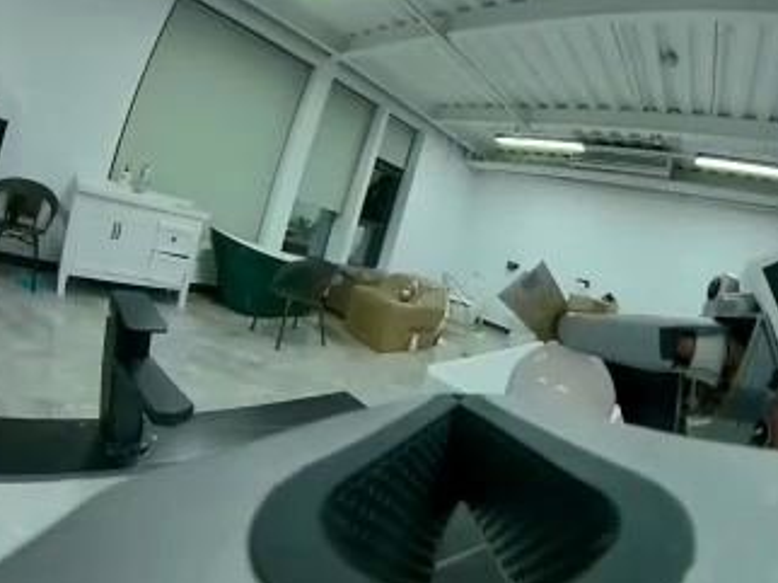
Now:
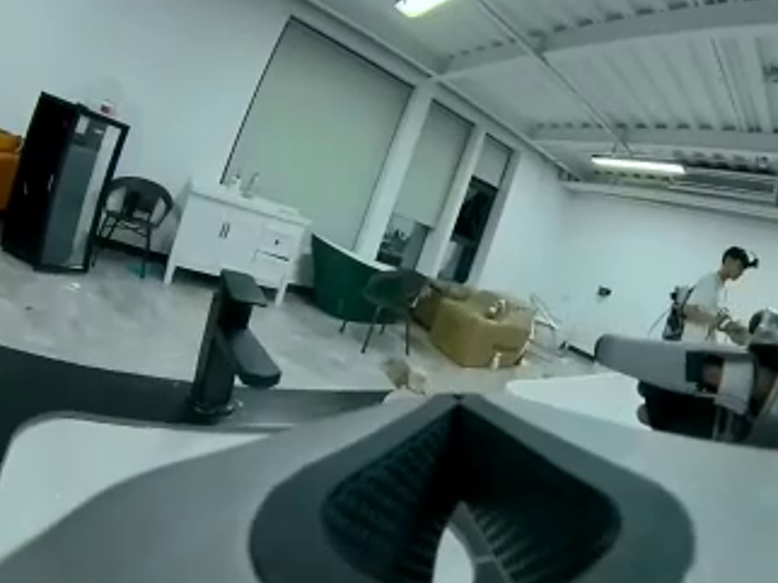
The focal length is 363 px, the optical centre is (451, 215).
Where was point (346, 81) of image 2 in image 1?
[242, 61]
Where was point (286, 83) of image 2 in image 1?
[175, 64]
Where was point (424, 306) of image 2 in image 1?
[335, 294]
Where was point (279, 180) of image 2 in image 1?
[171, 170]
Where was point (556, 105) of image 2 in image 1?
[460, 85]
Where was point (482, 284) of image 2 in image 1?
[392, 267]
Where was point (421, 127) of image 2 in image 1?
[322, 108]
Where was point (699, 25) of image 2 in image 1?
[601, 10]
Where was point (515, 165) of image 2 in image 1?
[420, 146]
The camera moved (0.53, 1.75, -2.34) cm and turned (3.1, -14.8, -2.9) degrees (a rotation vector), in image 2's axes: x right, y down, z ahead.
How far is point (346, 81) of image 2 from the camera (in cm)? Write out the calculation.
In image 1: (242, 61)
Lens distortion: too large to triangulate
Depth by eye: about 350.1 cm
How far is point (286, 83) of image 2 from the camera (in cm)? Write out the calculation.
In image 1: (175, 64)
Lens distortion: too large to triangulate
Depth by eye: about 313.2 cm
